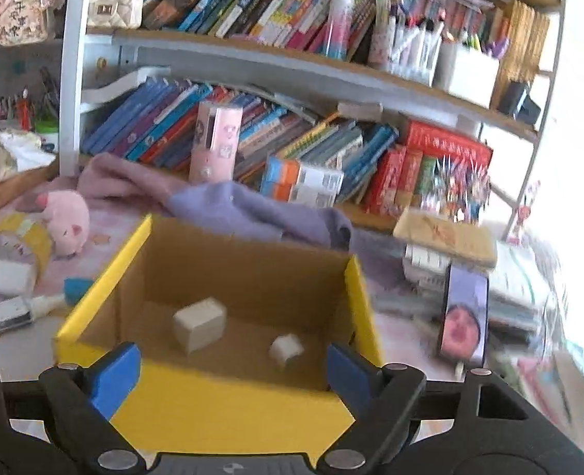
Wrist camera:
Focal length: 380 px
Compute the depth of the phone at (463, 320) in camera coordinates. (Unit: inches) Estimated at 19.7 inches.
Estimate the distance between the camera and the spot at (143, 13). (Unit: inches) It's 24.8 inches away.
How far is the spot at (300, 352) from where the picture was taken in inches? 15.9 inches.
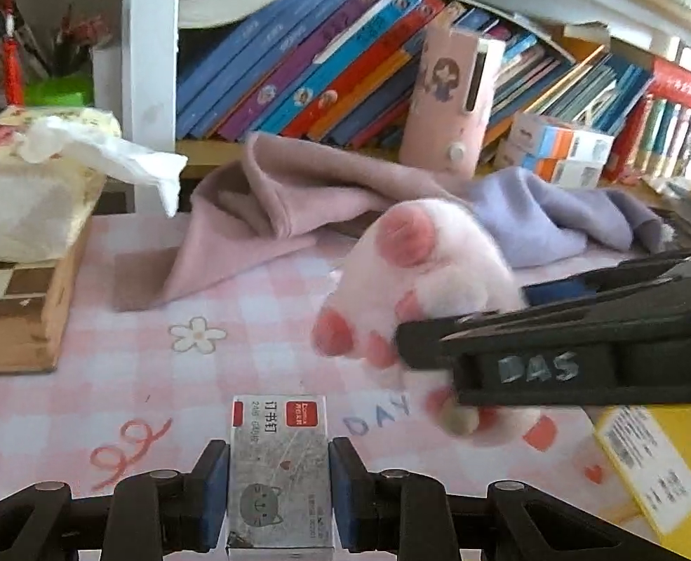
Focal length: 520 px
Compute the depth of the pink checked tablecloth at (2, 423) in camera coordinates. (Unit: inches) Estimated at 9.7 inches.
Estimate the distance between the camera and the yellow container at (689, 494). (Unit: inches) It's 9.5 inches away.
How far is the pig at (430, 290) from where the picture was taken in inches? 7.4 inches.
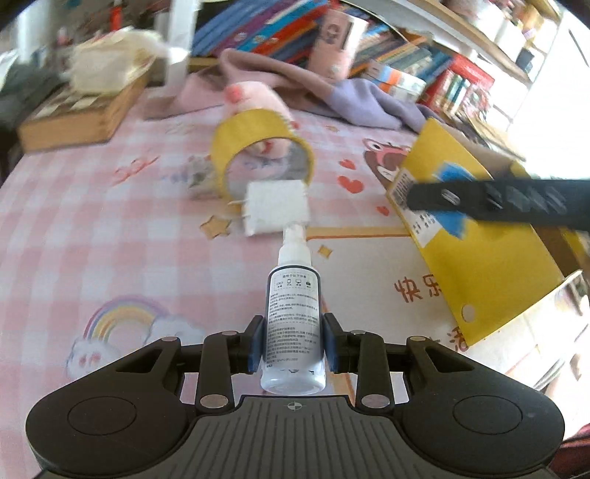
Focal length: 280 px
Compute the depth of the worktop at (92, 240) in camera coordinates. (Unit: inches) Estimated at 7.3 inches.
Estimate the distance between the camera and the spot at (228, 108). (Unit: inches) It's 10.9 inches away.
How far is the spot at (234, 257) from where the picture was taken in inches? 8.5 inches.
